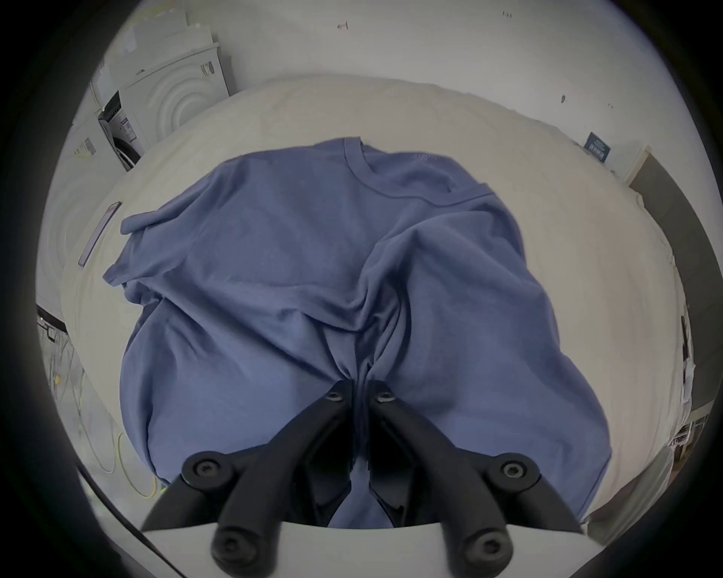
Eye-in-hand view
Which is farther from the spot the photo was taken from, the spot at (x=181, y=240) or the spot at (x=493, y=314)? The spot at (x=181, y=240), by depth.
What's the as-the-crow-flies distance from the spot at (x=223, y=284) to the spot at (x=242, y=383), in millimeters? Looks like 77mm.
Depth to the spot at (x=241, y=446), please. (in millimeters) I'd estimate 120mm.
Tell me the distance between the camera and the spot at (x=242, y=383). (in millimeters) Estimated at 131mm.
Let me know the depth of the spot at (x=474, y=315). (in millimeters) About 140mm.
Estimate, in the real 3D scene, the distance from the spot at (x=493, y=314) to the spot at (x=474, y=315). (in millimeters) ~16mm
how far away is the spot at (x=281, y=283) from the camera in this shot
(in millimeters) Approximately 149mm.
